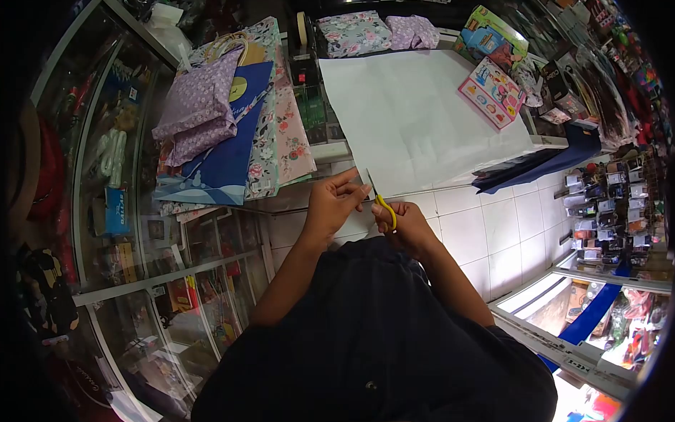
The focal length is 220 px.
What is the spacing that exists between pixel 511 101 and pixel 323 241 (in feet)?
1.682

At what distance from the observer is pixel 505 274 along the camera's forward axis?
1375mm

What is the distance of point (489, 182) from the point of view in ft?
3.455

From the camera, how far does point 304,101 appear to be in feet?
2.035

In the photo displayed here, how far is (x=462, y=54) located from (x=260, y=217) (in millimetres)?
1284

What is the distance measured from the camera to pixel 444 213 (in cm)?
143.8

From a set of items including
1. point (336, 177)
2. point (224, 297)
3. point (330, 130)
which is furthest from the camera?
point (224, 297)

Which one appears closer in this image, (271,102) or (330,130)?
(271,102)

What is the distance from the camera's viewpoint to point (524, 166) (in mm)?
685

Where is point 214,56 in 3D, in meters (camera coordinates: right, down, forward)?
(-0.342, -0.420, 0.421)

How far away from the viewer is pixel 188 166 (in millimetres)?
390

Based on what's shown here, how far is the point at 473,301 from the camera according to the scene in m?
0.325

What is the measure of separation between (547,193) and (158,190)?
2621 mm

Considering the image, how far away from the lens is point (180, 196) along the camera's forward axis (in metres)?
0.384

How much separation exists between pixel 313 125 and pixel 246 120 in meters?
0.253

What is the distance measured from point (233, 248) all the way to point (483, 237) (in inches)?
67.05

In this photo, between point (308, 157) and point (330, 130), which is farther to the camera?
point (330, 130)

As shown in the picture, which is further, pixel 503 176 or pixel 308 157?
pixel 503 176

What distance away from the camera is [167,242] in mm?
615

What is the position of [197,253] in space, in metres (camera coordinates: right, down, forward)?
(-0.610, 0.185, 0.806)

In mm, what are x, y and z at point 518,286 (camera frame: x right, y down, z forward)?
(1591, 679, 1365)

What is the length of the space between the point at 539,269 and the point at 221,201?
2.365 m

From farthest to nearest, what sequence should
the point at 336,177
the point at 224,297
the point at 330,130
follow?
the point at 224,297 → the point at 330,130 → the point at 336,177
